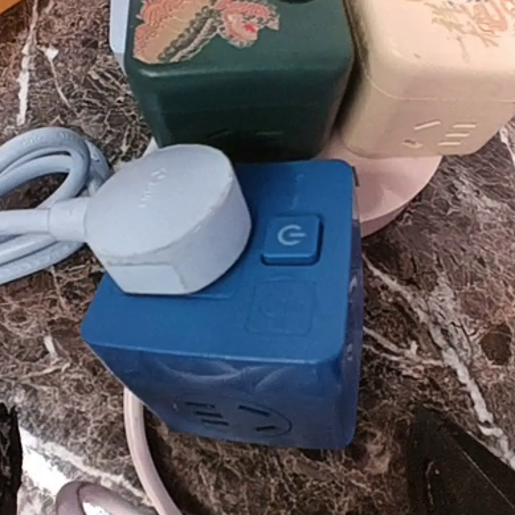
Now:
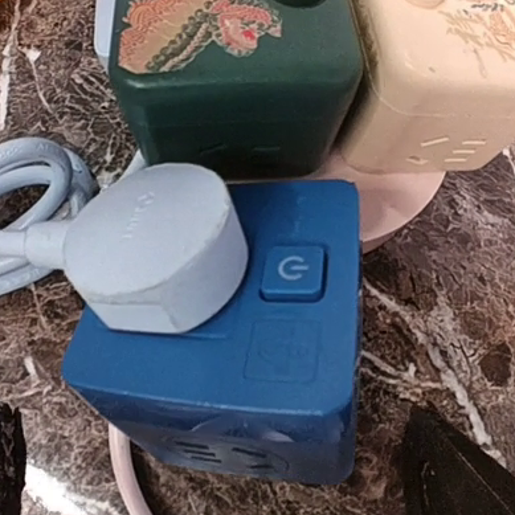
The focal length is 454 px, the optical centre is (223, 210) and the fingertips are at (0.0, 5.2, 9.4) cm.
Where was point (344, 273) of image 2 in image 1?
[337, 240]
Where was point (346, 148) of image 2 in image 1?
[345, 133]
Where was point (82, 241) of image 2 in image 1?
[101, 213]
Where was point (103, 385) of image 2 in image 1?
[121, 343]
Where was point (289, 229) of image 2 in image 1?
[288, 202]
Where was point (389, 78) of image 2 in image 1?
[379, 65]
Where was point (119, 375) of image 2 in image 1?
[135, 333]
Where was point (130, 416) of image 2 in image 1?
[144, 374]
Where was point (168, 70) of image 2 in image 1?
[178, 61]
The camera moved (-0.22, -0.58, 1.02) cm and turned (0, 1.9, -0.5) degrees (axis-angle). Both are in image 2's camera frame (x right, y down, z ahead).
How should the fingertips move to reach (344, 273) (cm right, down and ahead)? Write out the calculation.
In image 1: (337, 240)
Lens distortion: small
Without the rotation = (337, 240) rotated by (0, -1.9, 0.5) degrees = (321, 241)
Parallax in y = 241 - 273 = -32 px
Pixels from centre = 241 - 210 = 31 px
Depth = (focal length * move down - pixels from centre * move ahead) / parallax = (454 * (-0.58) - 31 * 1.02) / (-32) = (-263.32 - 31.62) / (-32) = -294.94 / (-32) = 9.2 cm
Right of the camera = (x - centre x) * depth / focal length = (344 - 223) * 9.2 / 454 = 2.5 cm
Down from the camera = (y - centre y) * depth / focal length = (273 - 210) * 9.2 / 454 = 1.3 cm
Offset = (right, down, depth) - fingertips = (2.5, 1.3, 9.2) - (0.0, 5.2, 9.4) = (2.5, -3.9, -0.2) cm
Between the fingers? no
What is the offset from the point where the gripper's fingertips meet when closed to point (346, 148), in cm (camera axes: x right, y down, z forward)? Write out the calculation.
In image 1: (345, 133)
Lens distortion: small
Without the rotation = (345, 133) rotated by (0, -1.9, 0.5) degrees = (330, 135)
Parallax in x = 330 - 346 = -16 px
Pixels from centre = 330 - 223 = 107 px
Depth = (focal length * move right - pixels from centre * move ahead) / parallax = (454 * (-0.22) - 107 * 1.02) / (-16) = (-99.88 - 109.14) / (-16) = -209.02 / (-16) = 13.1 cm
Right of the camera ~ 3.7 cm
Down from the camera ~ -1.8 cm
Offset = (right, down, depth) - fingertips = (3.7, -1.8, 13.1) - (0.0, 5.2, 9.4) = (3.7, -7.0, 3.7) cm
Between the fingers? no
